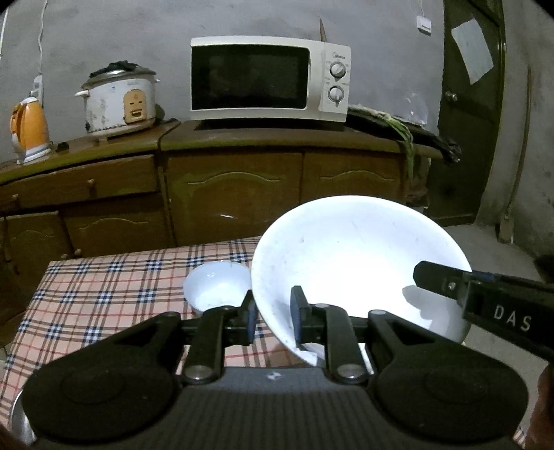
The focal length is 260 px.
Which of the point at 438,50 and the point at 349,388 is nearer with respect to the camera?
the point at 349,388

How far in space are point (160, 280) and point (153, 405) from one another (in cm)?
50.0

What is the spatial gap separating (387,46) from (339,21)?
27.2 cm

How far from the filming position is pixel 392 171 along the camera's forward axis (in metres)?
0.731

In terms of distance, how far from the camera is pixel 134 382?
0.051m

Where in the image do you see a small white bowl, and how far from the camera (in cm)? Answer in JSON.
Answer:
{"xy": [216, 287], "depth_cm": 45.6}

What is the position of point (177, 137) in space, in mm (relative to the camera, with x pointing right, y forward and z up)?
(-250, 587, 252)

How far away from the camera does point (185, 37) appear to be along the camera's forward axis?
2.549 feet

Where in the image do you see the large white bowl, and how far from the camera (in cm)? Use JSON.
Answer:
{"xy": [349, 256], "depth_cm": 20.1}

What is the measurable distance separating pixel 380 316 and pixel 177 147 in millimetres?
625

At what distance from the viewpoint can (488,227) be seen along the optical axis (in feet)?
5.657

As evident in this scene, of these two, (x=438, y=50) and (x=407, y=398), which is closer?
(x=407, y=398)

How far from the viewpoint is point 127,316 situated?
406 mm

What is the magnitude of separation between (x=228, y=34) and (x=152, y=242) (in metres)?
0.870

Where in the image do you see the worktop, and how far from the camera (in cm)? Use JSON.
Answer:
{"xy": [104, 284], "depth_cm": 46.7}

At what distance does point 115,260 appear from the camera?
1.752 feet

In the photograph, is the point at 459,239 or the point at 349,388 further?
the point at 459,239

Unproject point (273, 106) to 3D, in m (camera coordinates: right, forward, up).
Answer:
(-0.006, 0.647, 0.360)

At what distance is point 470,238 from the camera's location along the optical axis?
154.5 cm

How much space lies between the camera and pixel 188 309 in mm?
439
